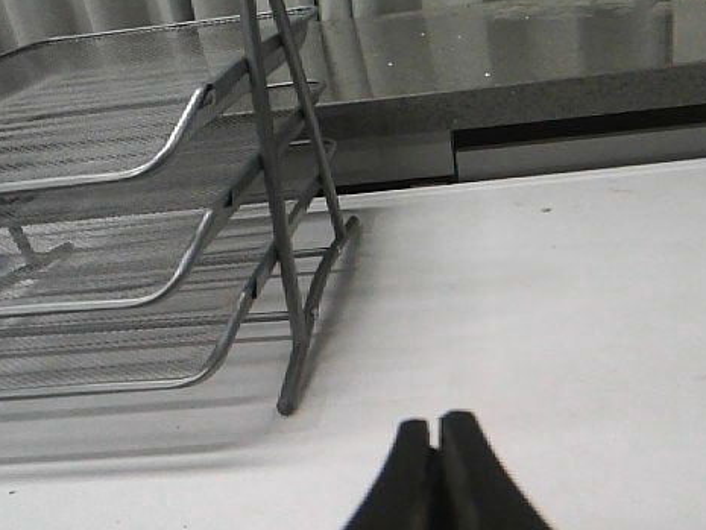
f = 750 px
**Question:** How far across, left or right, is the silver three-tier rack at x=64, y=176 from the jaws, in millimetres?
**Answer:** 187 mm left

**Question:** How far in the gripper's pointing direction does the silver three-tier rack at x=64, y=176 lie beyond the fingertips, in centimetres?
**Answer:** About 26.8 cm

